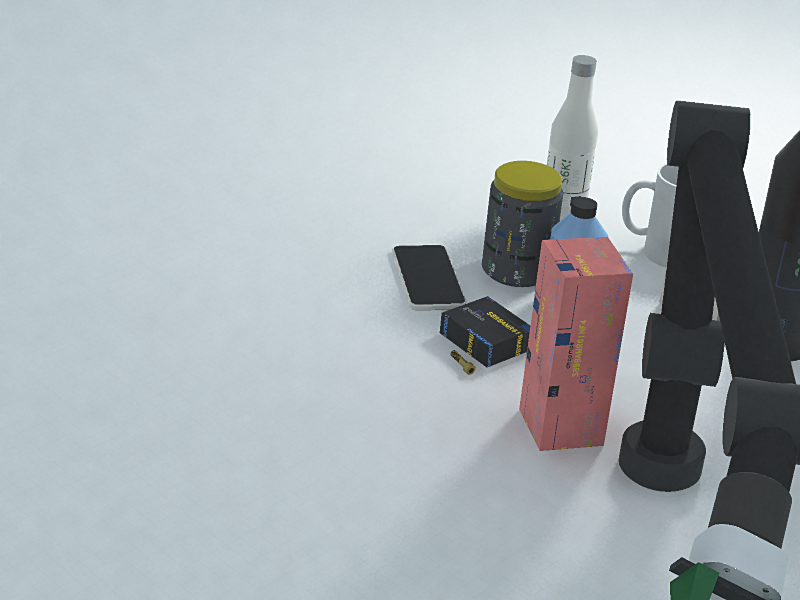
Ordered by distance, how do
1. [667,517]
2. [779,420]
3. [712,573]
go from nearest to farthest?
[712,573], [779,420], [667,517]

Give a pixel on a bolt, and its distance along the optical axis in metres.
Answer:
[463, 363], 1.786 metres

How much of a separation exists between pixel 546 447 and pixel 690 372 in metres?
0.190

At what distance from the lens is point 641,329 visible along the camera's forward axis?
189.1 centimetres

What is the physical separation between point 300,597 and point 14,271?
0.655 meters

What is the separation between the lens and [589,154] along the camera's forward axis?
2.028 metres

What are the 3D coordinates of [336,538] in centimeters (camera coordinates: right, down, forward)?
(-6.1, 22.8, 152.8)

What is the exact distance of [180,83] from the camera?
2.394 meters

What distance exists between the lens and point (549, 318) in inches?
63.51

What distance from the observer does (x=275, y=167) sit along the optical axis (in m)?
2.181

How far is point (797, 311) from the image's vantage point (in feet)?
5.963

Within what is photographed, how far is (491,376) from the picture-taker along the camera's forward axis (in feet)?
5.852

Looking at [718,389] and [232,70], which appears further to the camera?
[232,70]

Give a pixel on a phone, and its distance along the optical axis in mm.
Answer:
[428, 277], 1943 mm

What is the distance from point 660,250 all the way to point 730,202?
544 mm

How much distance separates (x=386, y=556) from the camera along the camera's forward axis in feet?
4.958

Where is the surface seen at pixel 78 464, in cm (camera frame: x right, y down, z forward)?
(-32.1, 16.4, 159.7)

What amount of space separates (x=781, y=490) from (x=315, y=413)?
23.37 inches

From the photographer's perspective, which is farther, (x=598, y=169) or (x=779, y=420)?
(x=598, y=169)
